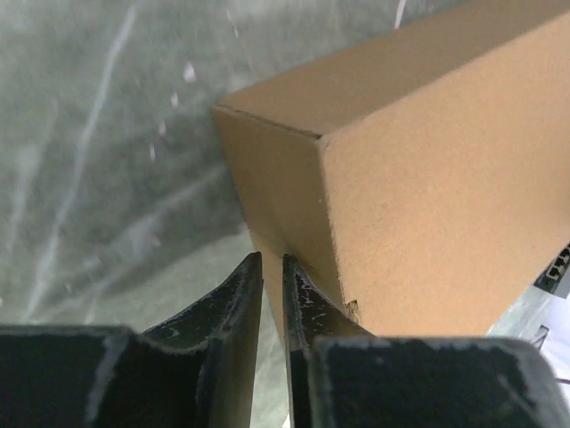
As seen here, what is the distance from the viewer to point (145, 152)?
132mm

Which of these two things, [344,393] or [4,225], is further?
[4,225]

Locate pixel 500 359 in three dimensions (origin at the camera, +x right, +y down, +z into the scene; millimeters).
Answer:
(18, 12, 32)

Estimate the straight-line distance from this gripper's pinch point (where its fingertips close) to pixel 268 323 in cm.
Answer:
7.0

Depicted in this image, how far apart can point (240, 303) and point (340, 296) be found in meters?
0.04

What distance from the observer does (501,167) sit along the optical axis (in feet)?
0.54

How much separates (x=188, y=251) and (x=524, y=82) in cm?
15.0

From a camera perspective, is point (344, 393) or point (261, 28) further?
point (261, 28)

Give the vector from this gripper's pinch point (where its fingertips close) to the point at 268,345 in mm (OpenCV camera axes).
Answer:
(-4, 55, 64)

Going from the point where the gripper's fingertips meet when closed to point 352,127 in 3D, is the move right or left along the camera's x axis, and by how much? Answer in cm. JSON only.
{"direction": "right", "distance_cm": 2.3}

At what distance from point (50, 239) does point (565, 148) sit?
0.25 m

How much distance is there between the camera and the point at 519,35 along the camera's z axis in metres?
0.14

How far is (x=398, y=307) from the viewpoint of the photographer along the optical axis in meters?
0.15

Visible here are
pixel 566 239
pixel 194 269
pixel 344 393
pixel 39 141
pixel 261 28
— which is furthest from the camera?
pixel 566 239

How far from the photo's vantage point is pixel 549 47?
15.3 centimetres

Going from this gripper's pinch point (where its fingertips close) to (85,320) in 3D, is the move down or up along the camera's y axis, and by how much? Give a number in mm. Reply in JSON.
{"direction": "down", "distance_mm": 21}

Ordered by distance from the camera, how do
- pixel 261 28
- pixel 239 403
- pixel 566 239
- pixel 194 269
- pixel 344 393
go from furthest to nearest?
pixel 566 239 → pixel 194 269 → pixel 261 28 → pixel 239 403 → pixel 344 393

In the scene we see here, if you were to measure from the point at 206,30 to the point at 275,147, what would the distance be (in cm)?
5.0

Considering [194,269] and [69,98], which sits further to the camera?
[194,269]

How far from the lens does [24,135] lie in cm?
10.9

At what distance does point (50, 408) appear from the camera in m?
0.03

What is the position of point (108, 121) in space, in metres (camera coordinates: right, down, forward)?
(-0.056, -0.029, 0.121)

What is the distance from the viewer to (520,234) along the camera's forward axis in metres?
0.21

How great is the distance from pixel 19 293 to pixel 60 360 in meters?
0.12

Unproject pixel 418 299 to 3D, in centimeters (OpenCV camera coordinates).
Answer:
(5.6, 3.6, 16.0)

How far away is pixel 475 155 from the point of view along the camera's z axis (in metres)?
0.15

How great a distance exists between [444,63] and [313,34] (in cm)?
5.5
